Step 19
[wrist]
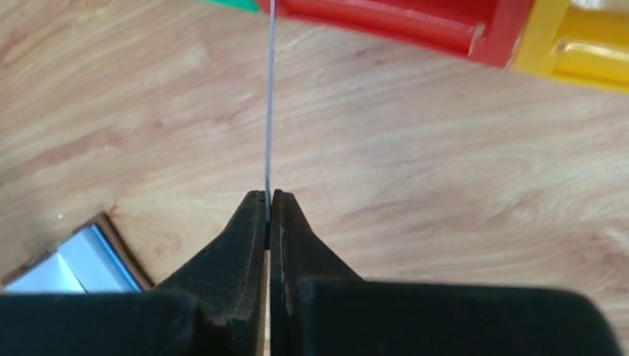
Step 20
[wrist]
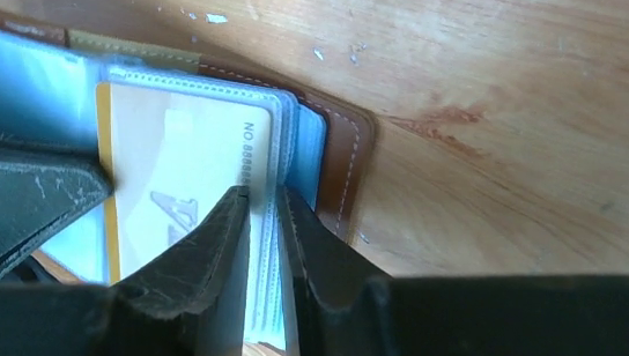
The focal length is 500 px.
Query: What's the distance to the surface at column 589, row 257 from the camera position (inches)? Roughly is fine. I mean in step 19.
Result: Approximately 11 inches.
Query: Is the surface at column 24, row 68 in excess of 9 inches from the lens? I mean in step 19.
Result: Yep.
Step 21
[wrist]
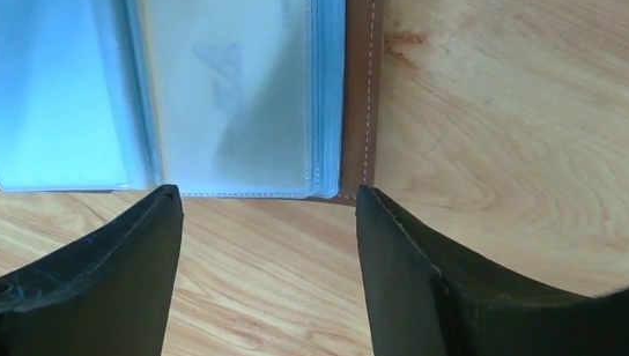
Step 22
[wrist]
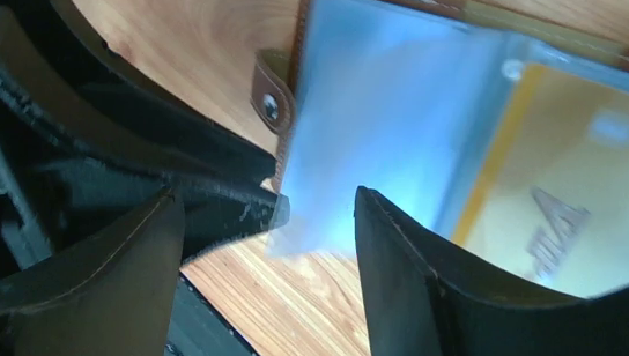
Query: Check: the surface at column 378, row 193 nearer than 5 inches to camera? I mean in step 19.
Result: Nope.
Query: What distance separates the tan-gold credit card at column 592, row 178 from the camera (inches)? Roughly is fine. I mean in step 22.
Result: Depth: 6 inches.
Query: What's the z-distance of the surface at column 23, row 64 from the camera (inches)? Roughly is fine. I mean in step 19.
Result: It's about 15 inches away.
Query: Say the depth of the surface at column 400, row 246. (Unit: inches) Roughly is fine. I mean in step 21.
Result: Estimated at 4 inches.
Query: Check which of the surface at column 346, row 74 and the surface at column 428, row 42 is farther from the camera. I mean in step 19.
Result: The surface at column 346, row 74, by depth.
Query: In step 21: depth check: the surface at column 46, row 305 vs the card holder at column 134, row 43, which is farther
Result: The card holder at column 134, row 43, I'd say.
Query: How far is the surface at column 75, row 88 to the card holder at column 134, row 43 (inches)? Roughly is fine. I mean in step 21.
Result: approx 1 inch
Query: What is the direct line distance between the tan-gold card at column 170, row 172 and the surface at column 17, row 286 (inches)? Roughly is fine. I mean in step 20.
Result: Roughly 5 inches in a straight line.
